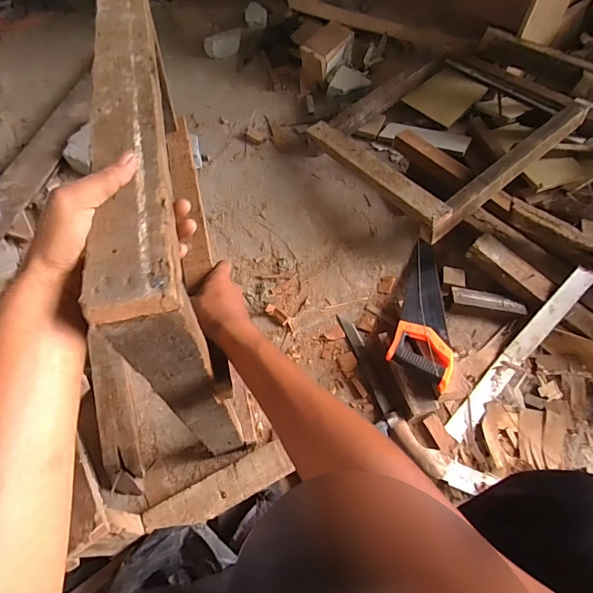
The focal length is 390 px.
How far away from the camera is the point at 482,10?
1488 mm

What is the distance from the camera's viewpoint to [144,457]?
28.29 inches

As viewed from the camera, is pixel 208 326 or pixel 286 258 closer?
pixel 208 326

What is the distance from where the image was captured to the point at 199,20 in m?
1.541

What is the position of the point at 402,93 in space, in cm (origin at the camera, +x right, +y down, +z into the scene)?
(32.9, -63.4, 118.3)

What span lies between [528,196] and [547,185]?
5.2 centimetres

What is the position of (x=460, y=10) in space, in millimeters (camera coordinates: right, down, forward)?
(680, -1190, 1566)

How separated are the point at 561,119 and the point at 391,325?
0.680m

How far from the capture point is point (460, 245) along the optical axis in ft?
3.066

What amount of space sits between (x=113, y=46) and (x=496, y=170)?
0.826 meters

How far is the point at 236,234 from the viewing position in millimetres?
1003

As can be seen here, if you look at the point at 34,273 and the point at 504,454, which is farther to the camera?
the point at 504,454

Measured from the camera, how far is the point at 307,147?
1171mm

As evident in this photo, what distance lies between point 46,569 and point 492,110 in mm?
1420

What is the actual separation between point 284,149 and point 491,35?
2.220 feet

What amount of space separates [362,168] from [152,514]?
873mm

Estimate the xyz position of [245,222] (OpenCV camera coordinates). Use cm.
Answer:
(-13.6, -19.8, 102.7)

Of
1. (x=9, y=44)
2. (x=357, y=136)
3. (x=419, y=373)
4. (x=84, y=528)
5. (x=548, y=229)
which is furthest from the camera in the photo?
(x=9, y=44)

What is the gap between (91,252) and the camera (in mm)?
268

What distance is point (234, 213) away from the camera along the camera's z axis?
1042 mm

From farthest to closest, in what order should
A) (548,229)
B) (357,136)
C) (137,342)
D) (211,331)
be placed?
(357,136) > (548,229) > (211,331) > (137,342)

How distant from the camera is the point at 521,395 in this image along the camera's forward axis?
793mm

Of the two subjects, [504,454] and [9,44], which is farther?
[9,44]
